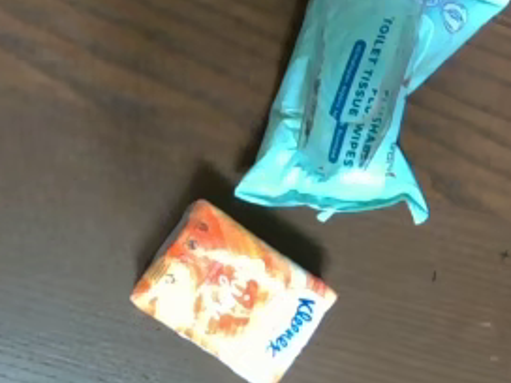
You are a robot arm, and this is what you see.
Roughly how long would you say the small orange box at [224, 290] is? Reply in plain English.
Roughly 0.073 meters.
